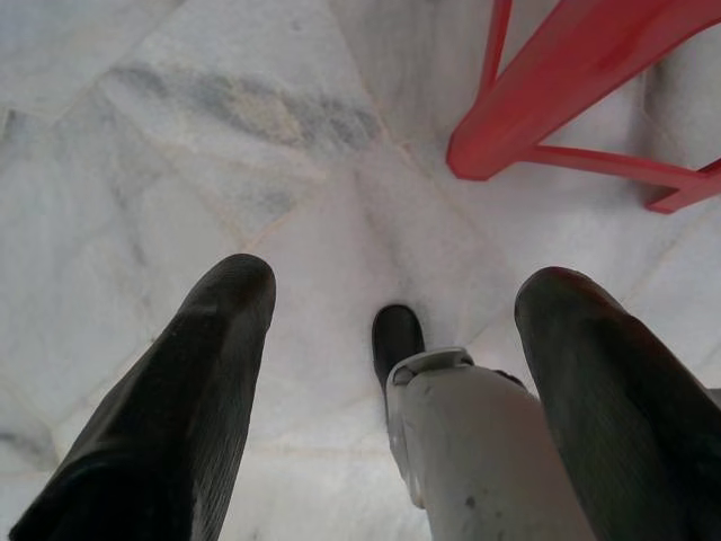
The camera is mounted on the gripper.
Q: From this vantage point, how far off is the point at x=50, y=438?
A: The depth is 0.68 m.
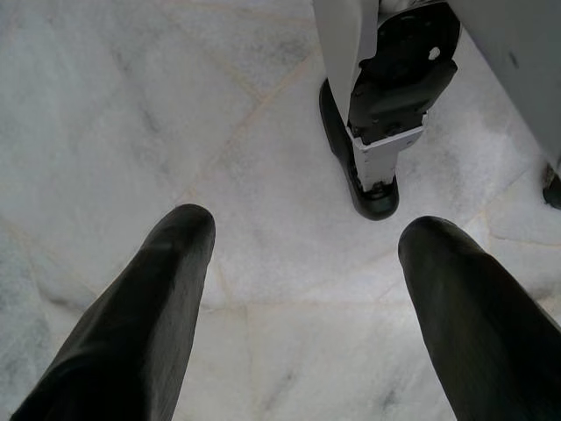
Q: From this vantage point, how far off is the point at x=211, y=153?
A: The depth is 0.51 m.
